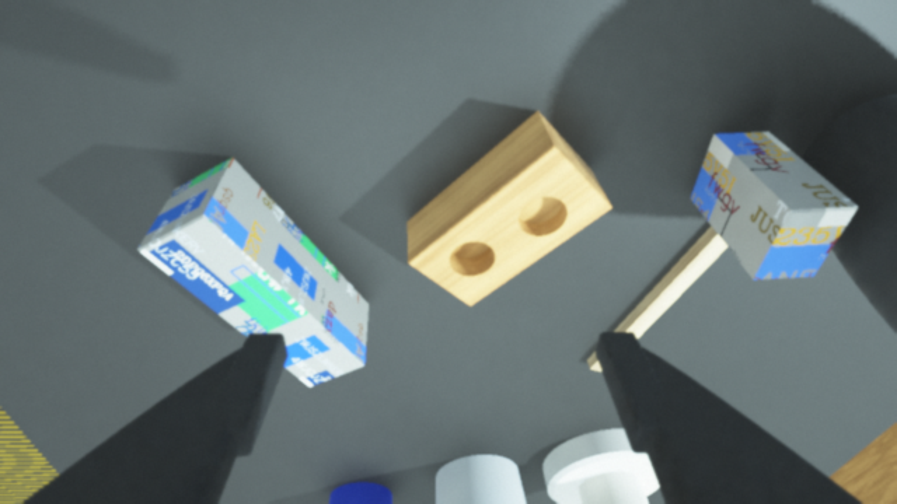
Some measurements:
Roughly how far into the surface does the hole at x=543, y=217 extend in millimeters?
9 mm.
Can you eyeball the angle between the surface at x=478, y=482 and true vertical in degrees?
4 degrees.
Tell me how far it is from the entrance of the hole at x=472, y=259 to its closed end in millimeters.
12 mm.
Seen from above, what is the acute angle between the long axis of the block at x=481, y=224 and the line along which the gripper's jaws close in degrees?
44 degrees.
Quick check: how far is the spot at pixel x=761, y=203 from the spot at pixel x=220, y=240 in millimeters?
194 mm.
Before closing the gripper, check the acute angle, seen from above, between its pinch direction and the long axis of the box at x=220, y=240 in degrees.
63 degrees.
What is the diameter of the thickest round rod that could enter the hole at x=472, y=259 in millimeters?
19 mm.
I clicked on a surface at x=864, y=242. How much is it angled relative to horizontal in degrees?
84 degrees.
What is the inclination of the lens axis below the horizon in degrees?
49 degrees.
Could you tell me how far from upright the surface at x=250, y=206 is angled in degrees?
0 degrees.
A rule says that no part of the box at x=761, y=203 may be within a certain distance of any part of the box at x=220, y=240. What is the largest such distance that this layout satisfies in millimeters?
163 mm.
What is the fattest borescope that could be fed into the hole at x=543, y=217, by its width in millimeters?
19 mm.
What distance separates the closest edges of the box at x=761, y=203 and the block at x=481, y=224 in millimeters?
49 mm.
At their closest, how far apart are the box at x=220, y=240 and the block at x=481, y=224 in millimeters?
44 mm.
